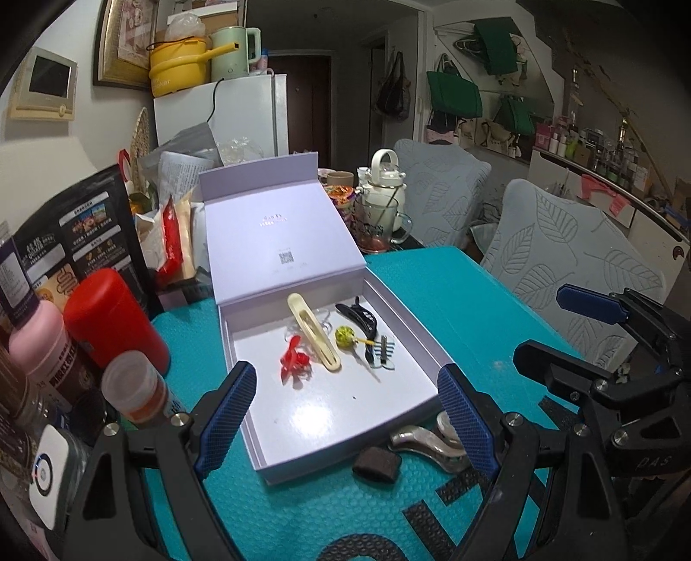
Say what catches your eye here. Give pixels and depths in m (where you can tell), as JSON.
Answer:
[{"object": "yellow-green ball pin", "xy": [346, 335], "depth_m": 0.328}, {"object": "pink bottle", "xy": [41, 345]}, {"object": "white kettle", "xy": [387, 184], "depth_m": 0.542}, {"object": "open lilac box", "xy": [346, 449], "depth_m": 0.208}, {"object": "small dark block", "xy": [376, 464], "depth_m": 0.190}, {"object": "cream hair clip", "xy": [313, 339], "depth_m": 0.314}]

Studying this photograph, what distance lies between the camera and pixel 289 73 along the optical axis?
2659mm

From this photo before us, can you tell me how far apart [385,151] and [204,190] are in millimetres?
381

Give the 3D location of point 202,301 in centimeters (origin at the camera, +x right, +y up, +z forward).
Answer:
(-22.9, -1.6, 38.6)

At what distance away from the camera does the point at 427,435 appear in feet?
0.710

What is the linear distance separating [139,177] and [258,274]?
444mm

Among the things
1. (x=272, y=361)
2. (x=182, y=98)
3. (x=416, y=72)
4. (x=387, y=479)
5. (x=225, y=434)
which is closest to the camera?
(x=225, y=434)

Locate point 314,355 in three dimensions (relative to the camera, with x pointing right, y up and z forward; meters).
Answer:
(-0.038, -0.081, 0.330)

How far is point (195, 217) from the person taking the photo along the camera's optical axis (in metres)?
0.403

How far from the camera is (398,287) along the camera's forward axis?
0.437 meters

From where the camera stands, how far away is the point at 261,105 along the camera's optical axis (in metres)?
0.757

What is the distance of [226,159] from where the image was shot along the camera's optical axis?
1.944ft

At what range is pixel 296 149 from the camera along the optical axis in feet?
11.272

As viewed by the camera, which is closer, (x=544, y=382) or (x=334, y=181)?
(x=544, y=382)

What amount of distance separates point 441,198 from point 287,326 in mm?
650

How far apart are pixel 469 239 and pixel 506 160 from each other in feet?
2.670

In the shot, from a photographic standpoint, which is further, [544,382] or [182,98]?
[182,98]

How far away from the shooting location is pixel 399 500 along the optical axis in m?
0.190
